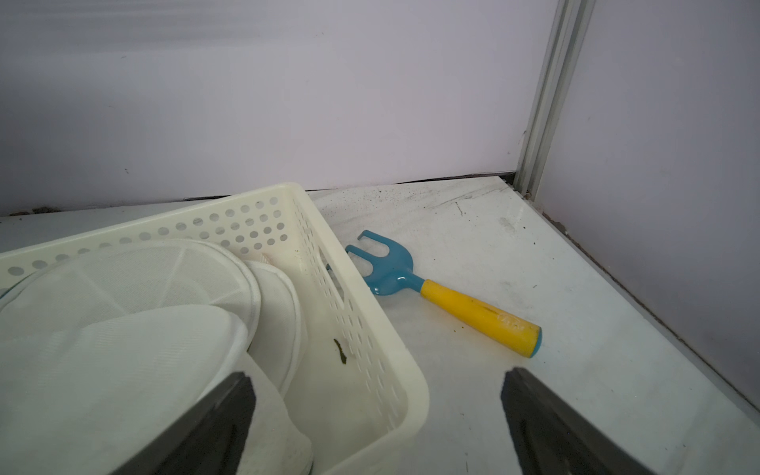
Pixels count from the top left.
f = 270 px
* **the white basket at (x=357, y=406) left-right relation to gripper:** left
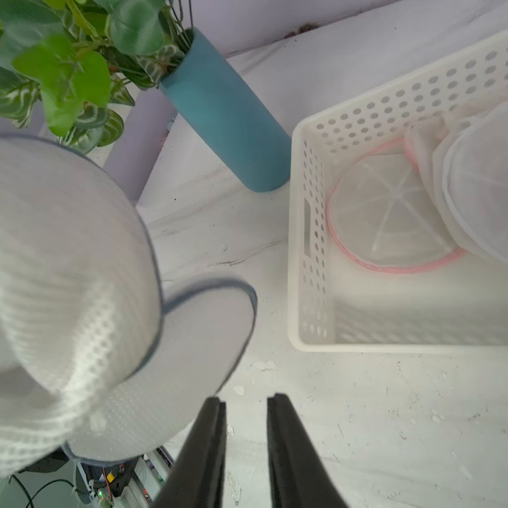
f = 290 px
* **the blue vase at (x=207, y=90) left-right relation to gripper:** left
